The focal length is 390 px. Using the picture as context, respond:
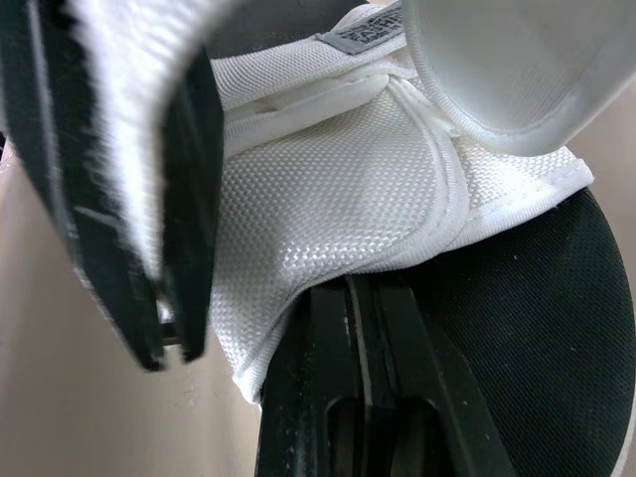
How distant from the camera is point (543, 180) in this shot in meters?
0.093

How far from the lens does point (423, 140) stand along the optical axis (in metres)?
0.091

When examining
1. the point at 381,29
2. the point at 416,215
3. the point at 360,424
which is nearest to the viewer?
the point at 360,424

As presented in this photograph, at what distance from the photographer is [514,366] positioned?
0.282 ft

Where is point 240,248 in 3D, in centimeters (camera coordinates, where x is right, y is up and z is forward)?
(-1.5, -0.2, 7.6)

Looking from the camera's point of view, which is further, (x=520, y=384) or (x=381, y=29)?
(x=381, y=29)

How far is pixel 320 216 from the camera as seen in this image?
0.252ft

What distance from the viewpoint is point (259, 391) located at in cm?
7.4

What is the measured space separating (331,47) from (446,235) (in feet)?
0.203

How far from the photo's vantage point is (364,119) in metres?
0.099

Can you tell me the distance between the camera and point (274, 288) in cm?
7.3

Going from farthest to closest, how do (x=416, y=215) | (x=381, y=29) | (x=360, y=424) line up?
(x=381, y=29)
(x=416, y=215)
(x=360, y=424)

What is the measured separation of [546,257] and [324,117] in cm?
6.4

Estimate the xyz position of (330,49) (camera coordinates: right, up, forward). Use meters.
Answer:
(0.004, 0.050, 0.106)

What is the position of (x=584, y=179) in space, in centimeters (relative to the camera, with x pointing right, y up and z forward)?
(6.7, 1.4, 9.8)

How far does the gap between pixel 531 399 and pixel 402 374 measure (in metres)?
0.043

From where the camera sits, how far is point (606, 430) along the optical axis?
0.079 m

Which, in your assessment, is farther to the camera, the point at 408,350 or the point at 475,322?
the point at 475,322

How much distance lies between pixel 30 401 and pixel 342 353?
125 mm

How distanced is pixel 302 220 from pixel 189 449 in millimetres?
78

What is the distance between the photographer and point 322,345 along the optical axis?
62mm

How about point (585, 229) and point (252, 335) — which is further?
point (585, 229)

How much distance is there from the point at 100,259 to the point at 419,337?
50 mm
